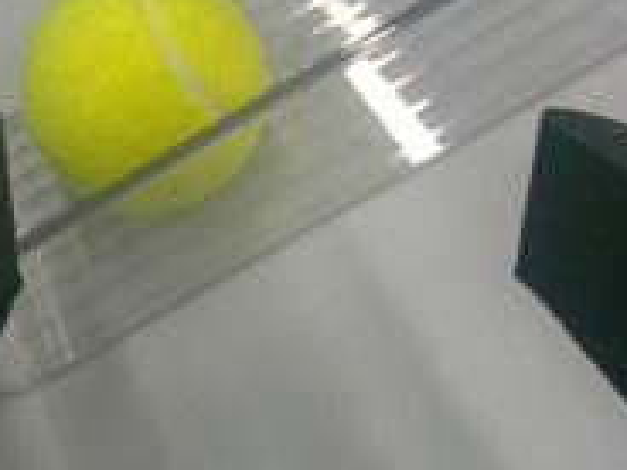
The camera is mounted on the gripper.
Prompt: Tell me the distance between the camera and the ball near (144, 80). (in centimetres)
Response: ~18.2 cm.

Prompt: In terms of distance from the camera, by what margin does pixel (495, 66) exceed pixel (356, 461) in centimetres?
Response: ~3.0 cm.

Prompt: how far apart the ball near (144, 80) and pixel (345, 434)
(in centimetres)
Response: ~10.5 cm.

